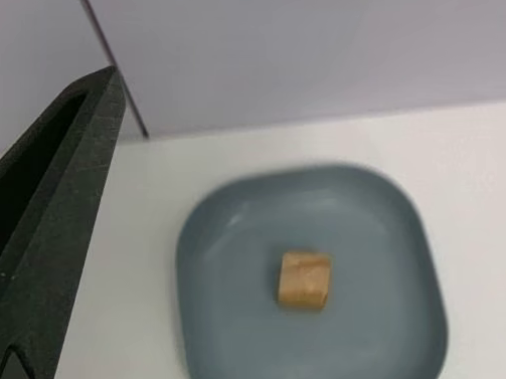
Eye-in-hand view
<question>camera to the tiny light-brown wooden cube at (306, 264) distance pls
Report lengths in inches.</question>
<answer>13.5 inches.</answer>
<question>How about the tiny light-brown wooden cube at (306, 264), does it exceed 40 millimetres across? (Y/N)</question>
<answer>N.</answer>
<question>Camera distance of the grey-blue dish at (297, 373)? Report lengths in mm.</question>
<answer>The camera is 345 millimetres from the grey-blue dish at (297, 373).</answer>
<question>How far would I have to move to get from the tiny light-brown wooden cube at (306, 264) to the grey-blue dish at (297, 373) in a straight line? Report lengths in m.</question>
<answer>About 0.058 metres, straight-line.</answer>
